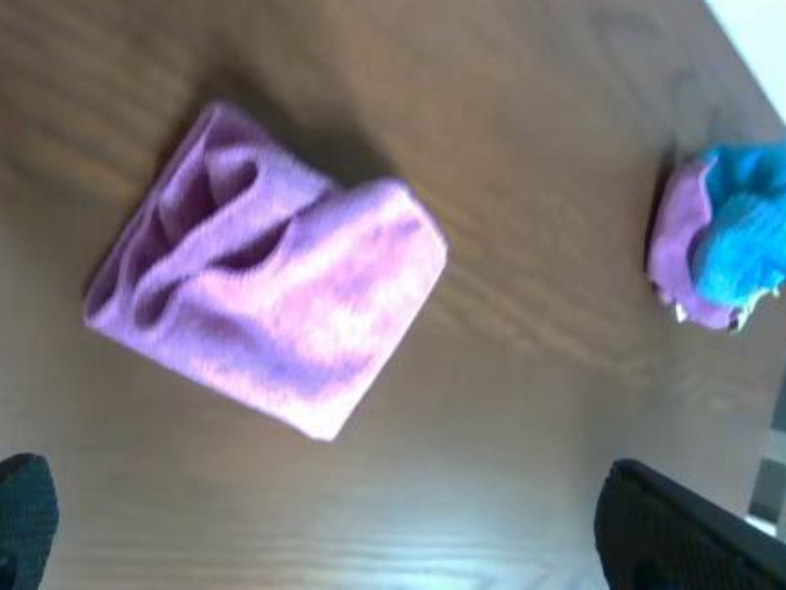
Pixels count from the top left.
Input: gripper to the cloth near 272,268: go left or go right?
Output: Left, that's it.
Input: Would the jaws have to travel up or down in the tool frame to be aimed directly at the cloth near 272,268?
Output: The gripper should go down.
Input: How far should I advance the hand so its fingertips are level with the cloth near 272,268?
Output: 0.134 m in the pointing direction.
